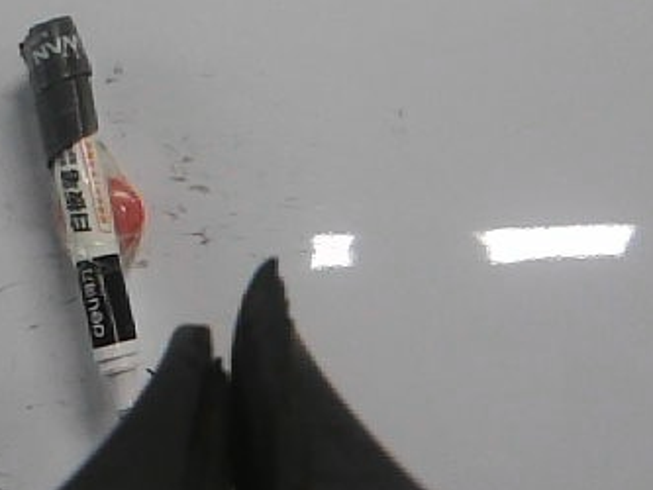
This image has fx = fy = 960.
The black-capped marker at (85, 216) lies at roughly 0.304 m from the camera.
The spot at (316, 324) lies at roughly 0.334 m from the camera.
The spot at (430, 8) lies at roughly 0.347 m from the camera.
